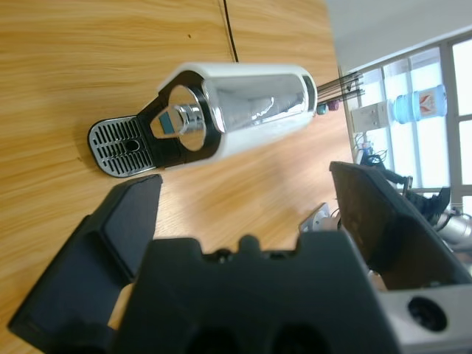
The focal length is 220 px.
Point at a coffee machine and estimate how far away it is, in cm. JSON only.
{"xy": [236, 110], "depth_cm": 22.0}
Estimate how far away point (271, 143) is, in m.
0.596
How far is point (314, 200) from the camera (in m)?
0.752
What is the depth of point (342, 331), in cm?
3.9
